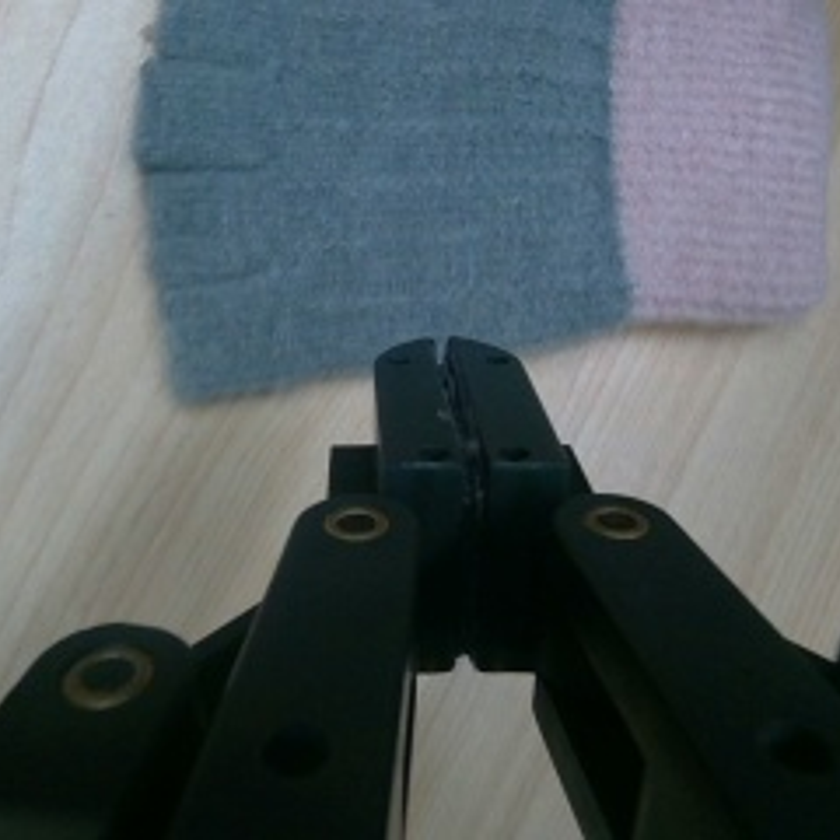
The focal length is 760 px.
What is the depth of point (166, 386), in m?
0.156
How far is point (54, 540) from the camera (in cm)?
15.0
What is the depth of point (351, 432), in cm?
16.2
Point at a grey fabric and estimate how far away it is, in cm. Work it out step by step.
Pixel: (372, 141)
Endpoints: (147, 202), (605, 173)
Span in the image = √((605 - 147)² + (202 - 173)²) = 459 px
Real span ≈ 9.8 cm
Depth = focal length × real span / span in the image = 760 × 9.8 / 459 = 16.2 cm
